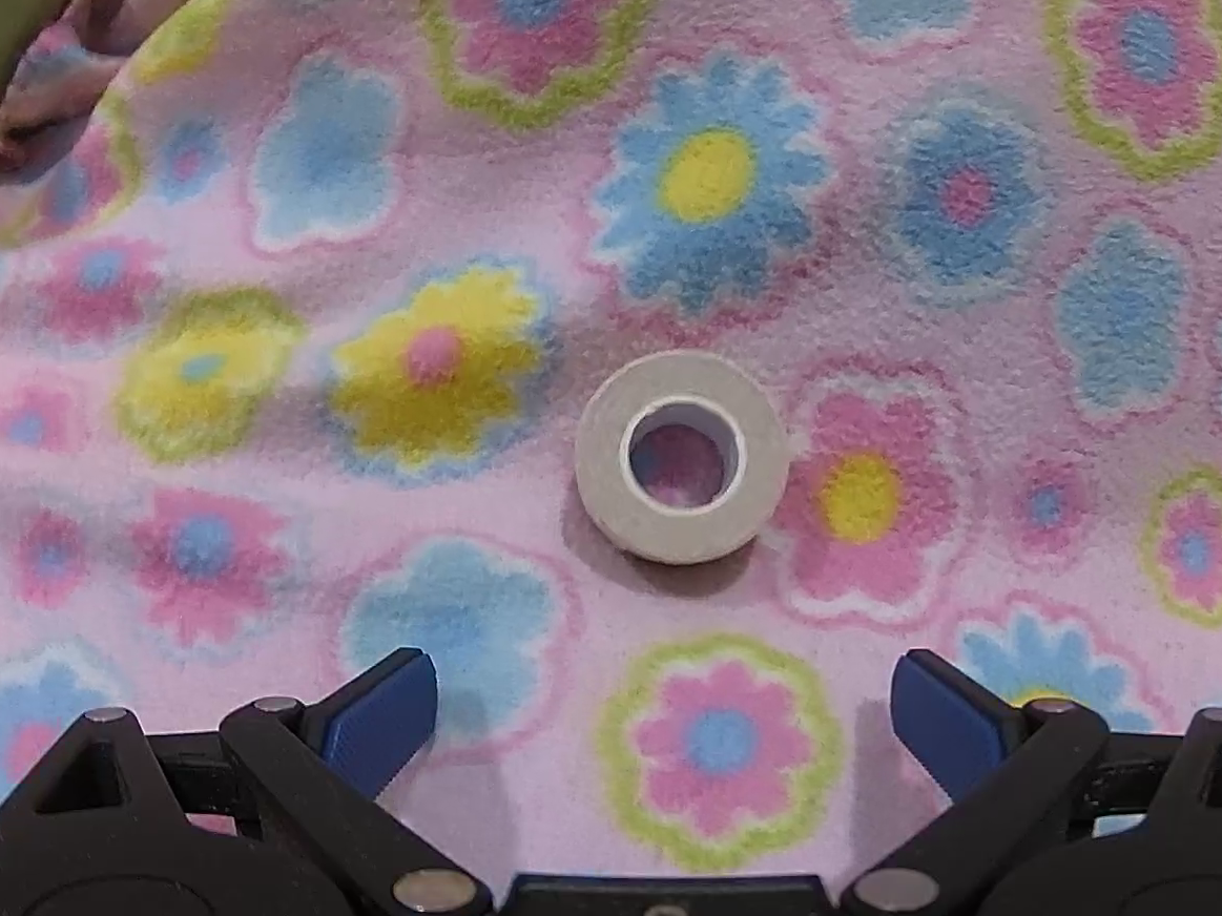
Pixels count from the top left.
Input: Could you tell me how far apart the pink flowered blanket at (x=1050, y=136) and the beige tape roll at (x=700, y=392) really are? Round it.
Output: 0.12m.
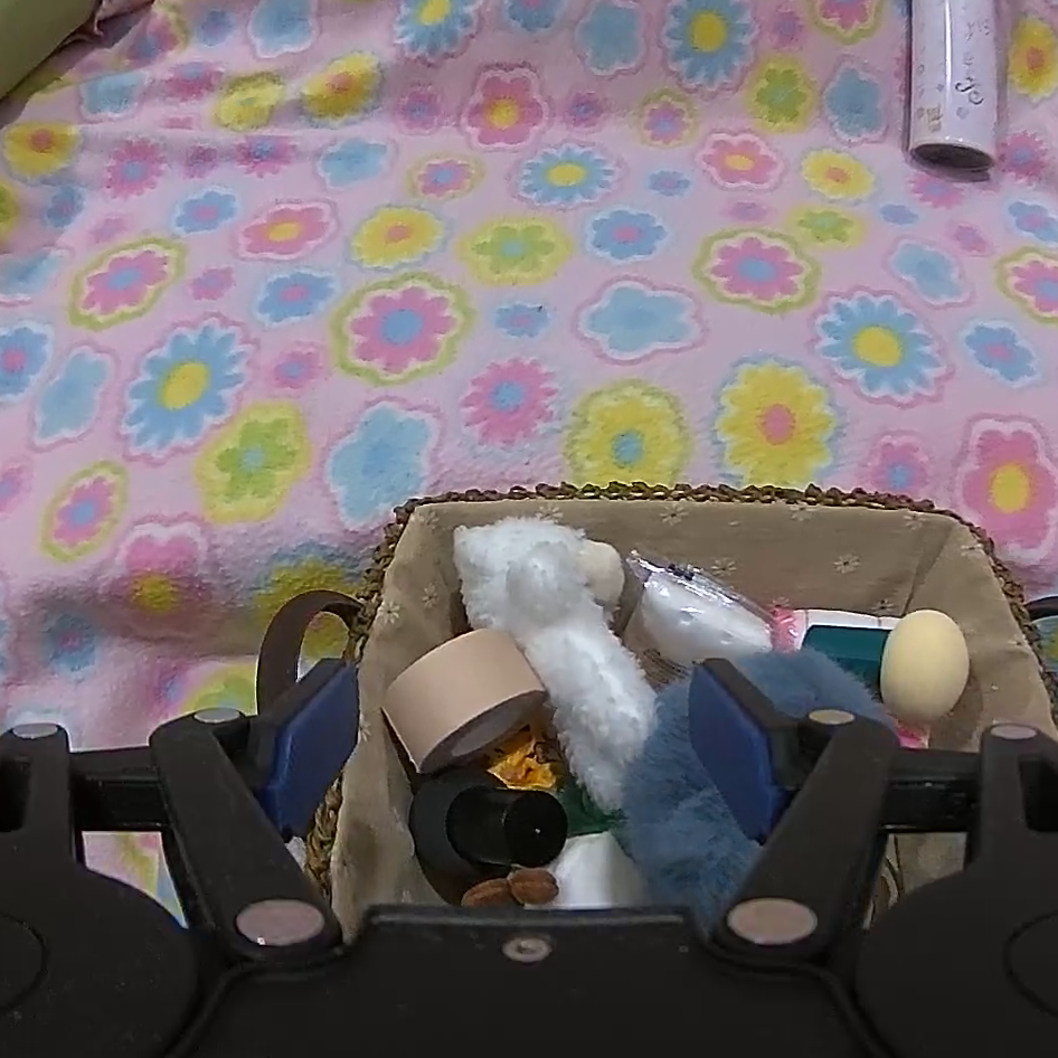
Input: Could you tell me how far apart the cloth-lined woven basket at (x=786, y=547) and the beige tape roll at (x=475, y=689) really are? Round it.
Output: 0.14m.
